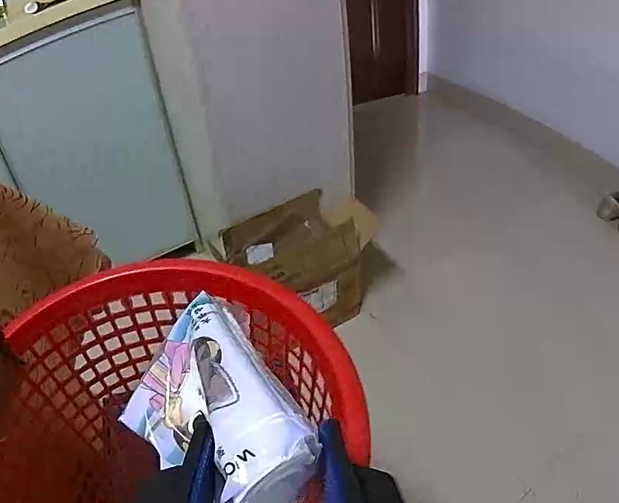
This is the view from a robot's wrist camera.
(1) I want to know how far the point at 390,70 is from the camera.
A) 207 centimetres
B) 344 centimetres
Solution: A
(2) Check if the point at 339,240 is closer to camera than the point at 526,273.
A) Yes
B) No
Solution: A
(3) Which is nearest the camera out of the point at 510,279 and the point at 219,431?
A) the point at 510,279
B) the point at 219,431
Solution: B
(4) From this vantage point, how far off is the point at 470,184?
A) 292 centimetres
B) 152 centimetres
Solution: B
